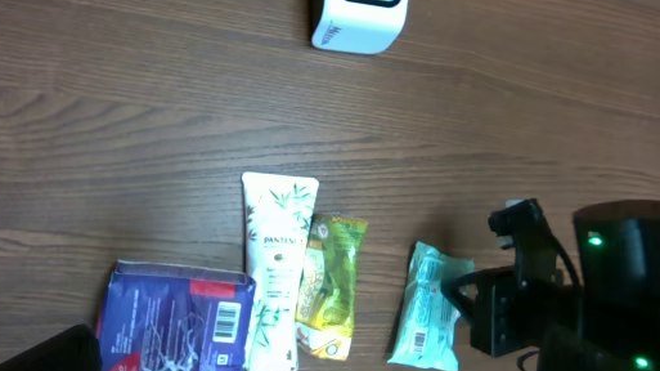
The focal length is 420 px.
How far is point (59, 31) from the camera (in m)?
0.378
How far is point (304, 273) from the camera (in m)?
0.397
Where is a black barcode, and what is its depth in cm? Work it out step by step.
Pixel: (228, 313)
Endpoints: (223, 342), (230, 301)
Size in the image = sqrt((230 - 223)^2 + (342 - 301)^2) = 42 px
Physical size: about 3.4 cm
Depth = focal length * physical size / size in the image = 420 * 3.4 / 42 = 34.0 cm
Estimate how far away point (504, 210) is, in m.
0.362
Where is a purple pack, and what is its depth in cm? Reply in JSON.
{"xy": [174, 317], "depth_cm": 33.6}
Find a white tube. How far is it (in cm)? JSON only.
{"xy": [279, 195], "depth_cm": 41.2}
